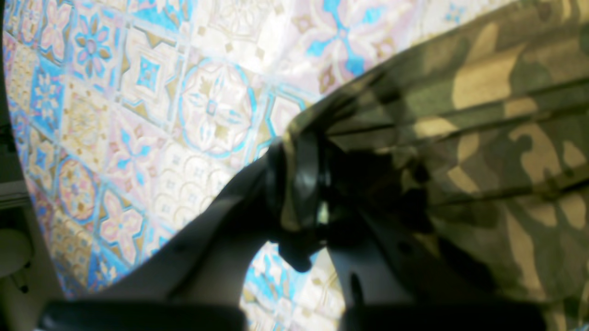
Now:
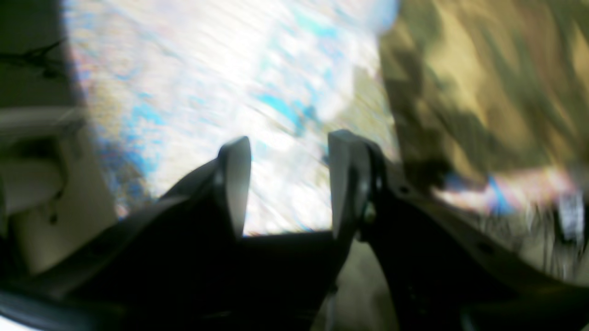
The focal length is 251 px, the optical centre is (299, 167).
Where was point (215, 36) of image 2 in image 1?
[193, 203]
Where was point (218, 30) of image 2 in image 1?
[196, 198]
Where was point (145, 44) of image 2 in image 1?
[120, 188]
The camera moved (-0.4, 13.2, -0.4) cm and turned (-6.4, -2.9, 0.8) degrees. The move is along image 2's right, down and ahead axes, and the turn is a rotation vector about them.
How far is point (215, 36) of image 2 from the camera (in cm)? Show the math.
Match in image 1: (193, 203)
Lens distortion: small
Without the rotation = (193, 203) rotated by (6.4, 2.9, -0.8) degrees = (209, 176)
Disparity in y = 176 - 36 = 140 px
Pixels from centre = 176 - 167 = 9 px
Depth = (focal length × move down - pixels from centre × move ahead) / disparity = (251 × 13.2 - 9 × (-0.4)) / 140 = (3313.2 - (-3.6)) / 140 = 3316.8 / 140 = 23.7 cm
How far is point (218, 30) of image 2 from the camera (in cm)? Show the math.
Match in image 1: (196, 198)
Lens distortion: small
Without the rotation = (196, 198) rotated by (6.4, 2.9, -0.8) degrees = (212, 171)
Disparity in y = 171 - 30 = 141 px
Pixels from centre = 171 - 167 = 4 px
Depth = (focal length × move down - pixels from centre × move ahead) / disparity = (251 × 13.2 - 4 × (-0.4)) / 141 = (3313.2 - (-1.6)) / 141 = 3314.8 / 141 = 23.5 cm
